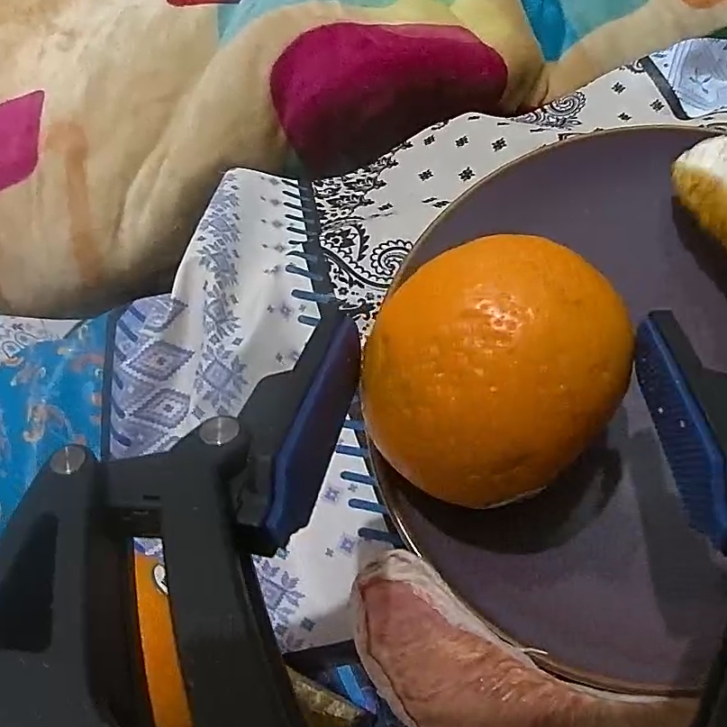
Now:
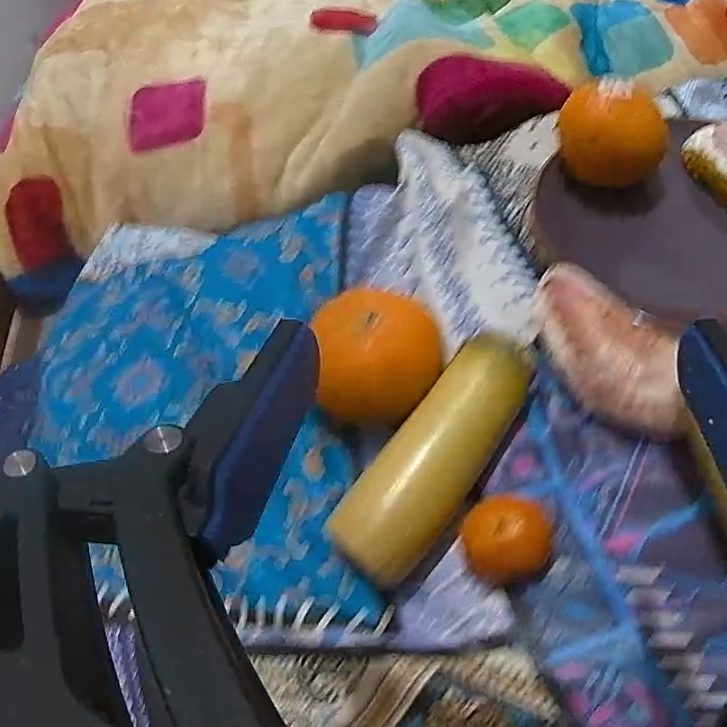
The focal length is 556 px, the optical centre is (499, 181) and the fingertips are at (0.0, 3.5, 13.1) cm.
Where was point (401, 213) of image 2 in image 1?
[177, 357]
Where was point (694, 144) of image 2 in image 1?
[701, 163]
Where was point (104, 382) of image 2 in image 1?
out of view
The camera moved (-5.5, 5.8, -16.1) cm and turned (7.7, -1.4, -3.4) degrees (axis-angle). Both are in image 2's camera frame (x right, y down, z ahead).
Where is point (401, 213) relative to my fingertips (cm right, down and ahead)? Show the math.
Match in image 1: (177, 357)
Lens distortion: too large to triangulate
Depth by eye ≈ 31.8 cm
Right of the camera = (x − centre x) × depth / focal length = (401 − 499) × 31.8 / 556 = -5.6 cm
Down from the camera = (y − centre y) × depth / focal length = (213 − 181) × 31.8 / 556 = 1.8 cm
Offset = (right, down, depth) − fingertips = (-5.6, 1.8, 31.8) − (0.0, 3.5, 13.1) = (-5.6, -1.7, 18.7) cm
Would closing now pinch that exact spot? no
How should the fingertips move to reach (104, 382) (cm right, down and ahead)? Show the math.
Match in image 1: out of view, so can't triangulate
Depth by eye ≈ 23.2 cm
Right of the camera ≈ -21.7 cm
Down from the camera ≈ 11.0 cm
Offset = (right, down, depth) − fingertips = (-21.7, 11.0, 23.2) − (0.0, 3.5, 13.1) = (-21.7, 7.5, 10.1) cm
Would closing now pinch that exact spot? no
